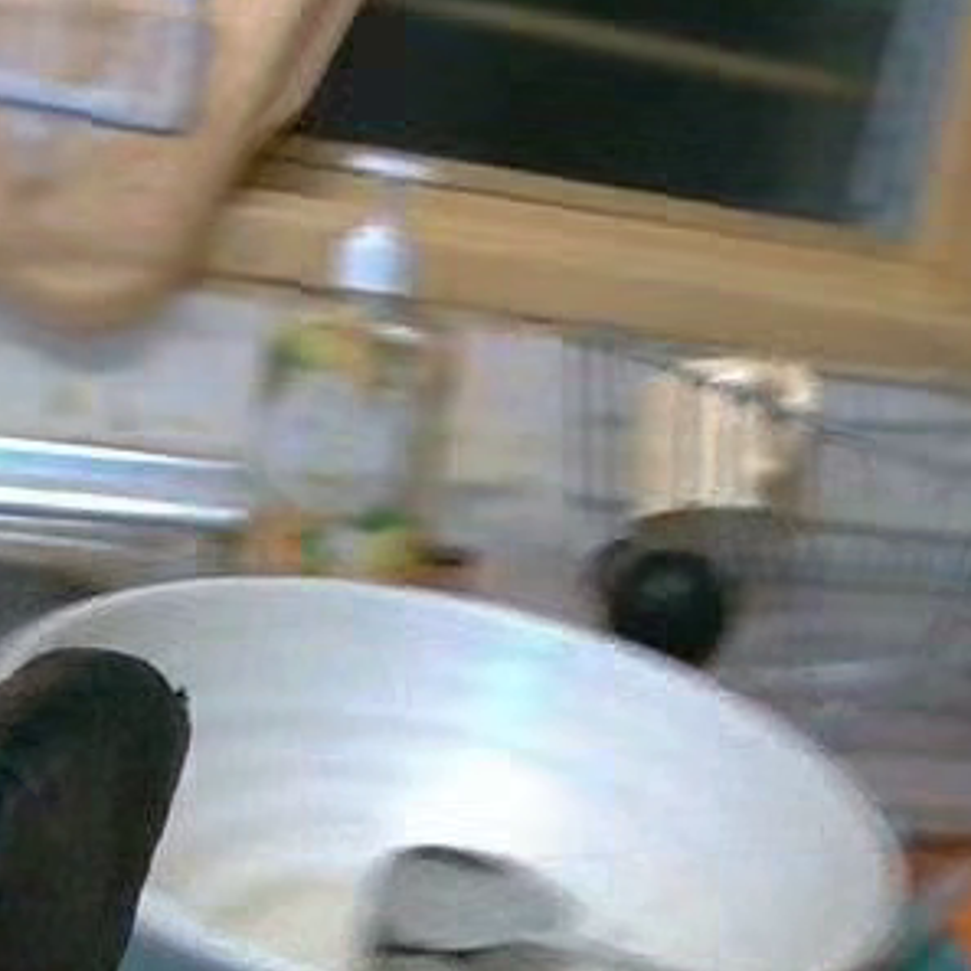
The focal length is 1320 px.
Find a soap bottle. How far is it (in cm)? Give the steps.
Pixel: (348, 452)
Endpoints: (268, 357), (450, 378)
Apparent span = √((450 − 268)² + (378 − 357)²) = 183 px
True span ≈ 7.3 cm
Depth = focal length × true span ÷ apparent span = 1320 × 7.3 ÷ 183 = 52.7 cm
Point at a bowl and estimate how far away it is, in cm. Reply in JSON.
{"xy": [367, 720], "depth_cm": 30.4}
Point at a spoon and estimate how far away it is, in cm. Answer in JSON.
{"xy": [456, 903], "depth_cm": 26.7}
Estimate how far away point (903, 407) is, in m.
0.72
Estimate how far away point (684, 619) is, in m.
0.45
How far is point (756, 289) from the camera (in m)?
0.69
